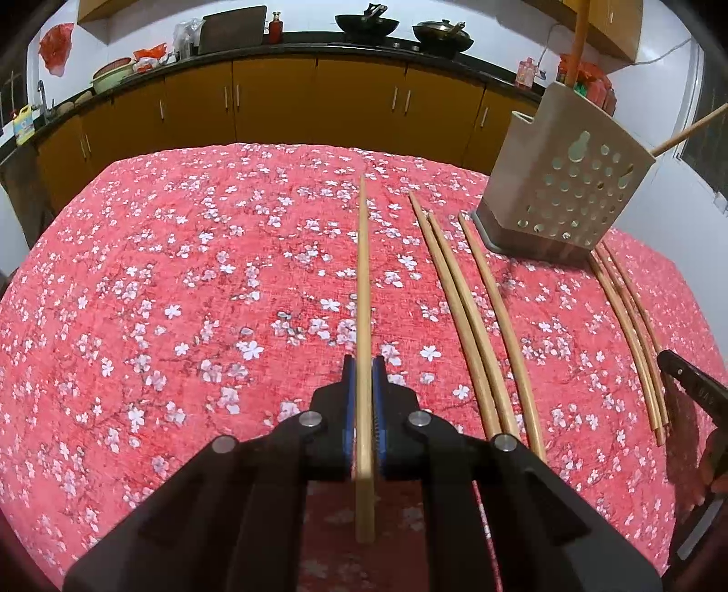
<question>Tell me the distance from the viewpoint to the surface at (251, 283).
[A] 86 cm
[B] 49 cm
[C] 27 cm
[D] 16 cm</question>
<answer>D</answer>
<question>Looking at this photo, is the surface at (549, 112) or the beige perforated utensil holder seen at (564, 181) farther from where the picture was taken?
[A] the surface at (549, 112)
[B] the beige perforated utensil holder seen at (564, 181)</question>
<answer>B</answer>
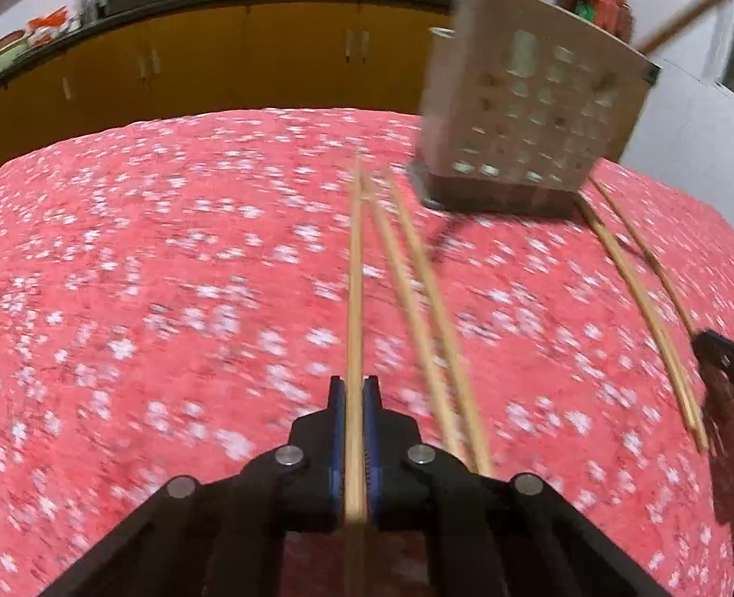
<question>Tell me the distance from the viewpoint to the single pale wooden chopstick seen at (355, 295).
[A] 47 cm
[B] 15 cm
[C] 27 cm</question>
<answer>B</answer>
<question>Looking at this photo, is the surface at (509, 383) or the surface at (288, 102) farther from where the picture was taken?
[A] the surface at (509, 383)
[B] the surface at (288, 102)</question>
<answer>B</answer>
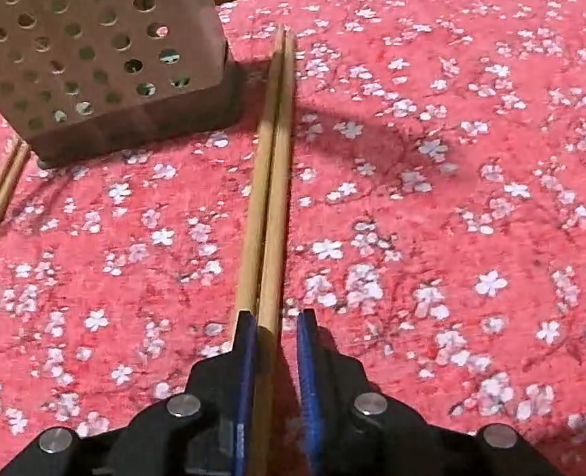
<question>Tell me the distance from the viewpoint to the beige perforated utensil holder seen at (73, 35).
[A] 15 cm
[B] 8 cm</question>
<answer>A</answer>
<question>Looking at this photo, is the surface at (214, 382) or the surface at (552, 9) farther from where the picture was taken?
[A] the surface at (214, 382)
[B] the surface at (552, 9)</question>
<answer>B</answer>
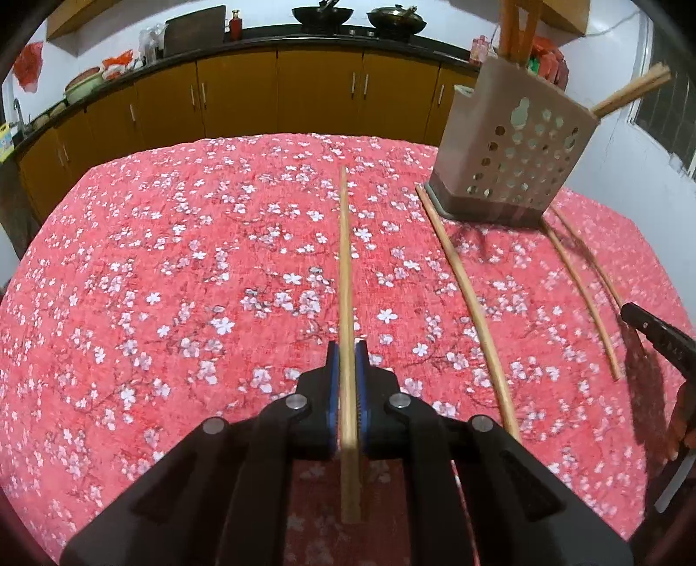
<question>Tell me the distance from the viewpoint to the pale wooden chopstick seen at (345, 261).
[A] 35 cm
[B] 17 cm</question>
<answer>B</answer>
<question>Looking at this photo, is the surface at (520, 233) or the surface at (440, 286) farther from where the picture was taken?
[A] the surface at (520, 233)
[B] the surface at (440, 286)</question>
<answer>A</answer>
